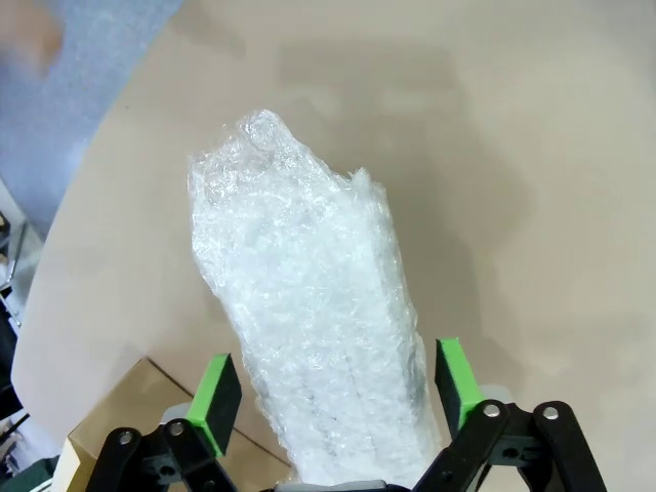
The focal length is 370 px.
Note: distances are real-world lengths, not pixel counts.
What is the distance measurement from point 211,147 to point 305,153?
0.100m

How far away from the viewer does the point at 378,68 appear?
0.495 feet

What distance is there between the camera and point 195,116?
0.559ft

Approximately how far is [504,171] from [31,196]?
74.97 inches

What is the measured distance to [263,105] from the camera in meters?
0.164

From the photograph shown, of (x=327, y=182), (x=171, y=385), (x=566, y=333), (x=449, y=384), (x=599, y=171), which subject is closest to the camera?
(x=327, y=182)

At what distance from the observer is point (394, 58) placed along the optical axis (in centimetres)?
14.9

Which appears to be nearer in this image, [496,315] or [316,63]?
[316,63]

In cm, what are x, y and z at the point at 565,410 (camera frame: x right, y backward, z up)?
(6.6, -8.4, -4.5)

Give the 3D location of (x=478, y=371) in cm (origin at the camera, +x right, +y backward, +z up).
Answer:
(8.2, -19.0, -6.7)

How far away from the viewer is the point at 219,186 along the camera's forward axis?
9.7cm

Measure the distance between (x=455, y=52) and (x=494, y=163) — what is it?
0.175 ft

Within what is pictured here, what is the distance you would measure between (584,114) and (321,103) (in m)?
0.127

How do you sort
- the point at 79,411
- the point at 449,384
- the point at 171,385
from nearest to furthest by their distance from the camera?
the point at 449,384 < the point at 171,385 < the point at 79,411

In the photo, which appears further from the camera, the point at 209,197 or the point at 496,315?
the point at 496,315

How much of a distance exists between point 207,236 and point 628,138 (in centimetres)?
19.5

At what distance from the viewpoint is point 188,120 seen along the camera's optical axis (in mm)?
172

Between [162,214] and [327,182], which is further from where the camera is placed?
[162,214]

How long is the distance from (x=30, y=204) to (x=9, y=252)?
404mm

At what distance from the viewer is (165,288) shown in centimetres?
20.5

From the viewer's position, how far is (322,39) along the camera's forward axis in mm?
150

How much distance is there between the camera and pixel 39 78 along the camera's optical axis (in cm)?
114.8

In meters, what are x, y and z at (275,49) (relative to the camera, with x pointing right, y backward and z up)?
(-0.026, -0.155, 0.094)
